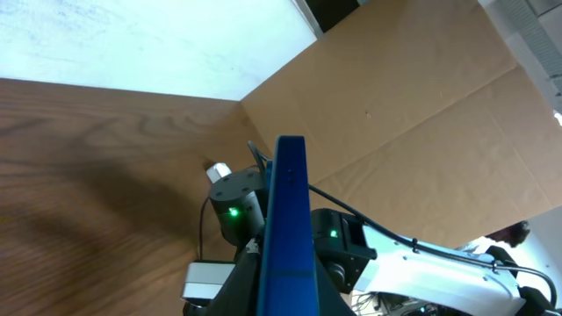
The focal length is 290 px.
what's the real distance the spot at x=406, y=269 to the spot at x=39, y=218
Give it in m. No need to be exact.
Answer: Straight-line distance, the spot at x=406, y=269 to the spot at x=39, y=218: 0.41 m.
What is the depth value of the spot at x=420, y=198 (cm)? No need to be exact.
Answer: The camera is separated from the spot at x=420, y=198 by 92 cm.
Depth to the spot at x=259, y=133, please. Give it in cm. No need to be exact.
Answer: The spot at x=259, y=133 is at a depth of 106 cm.
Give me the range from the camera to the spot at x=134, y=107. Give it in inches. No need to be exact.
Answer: The estimated depth of the spot at x=134, y=107 from the camera is 22 in.
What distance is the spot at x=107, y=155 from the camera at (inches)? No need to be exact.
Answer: From where the picture was taken, the spot at x=107, y=155 is about 18 in away.
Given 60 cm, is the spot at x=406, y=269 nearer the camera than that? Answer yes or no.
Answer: Yes
